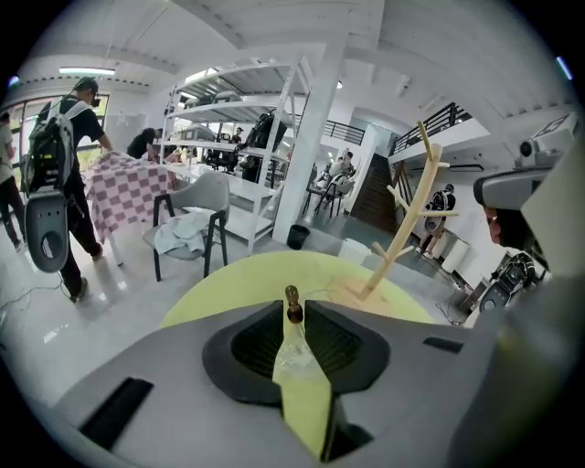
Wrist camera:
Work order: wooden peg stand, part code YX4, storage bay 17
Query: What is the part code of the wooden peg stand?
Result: YX4
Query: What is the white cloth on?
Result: The white cloth is on the seat of the grey chair.
Query: Camera-to-grey chair @ (210,194) range? Use metres. No need to be exact. Digits only.
Result: 0.9
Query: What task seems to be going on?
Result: Handling a small item with a gripper
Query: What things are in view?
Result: A round yellow table, a wooden rack with pegs, a grey chair, a checkered cloth, white shelves, a staircase and several people are in view.
Query: Compute the norm of the vector from the surface at (332,117) to the surface at (319,244). Use metres. No need to be exact. Digits only.
Result: 7.5
